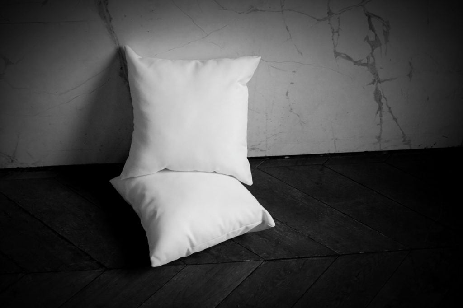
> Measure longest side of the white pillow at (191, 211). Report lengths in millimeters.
540
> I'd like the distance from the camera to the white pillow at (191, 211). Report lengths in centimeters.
222
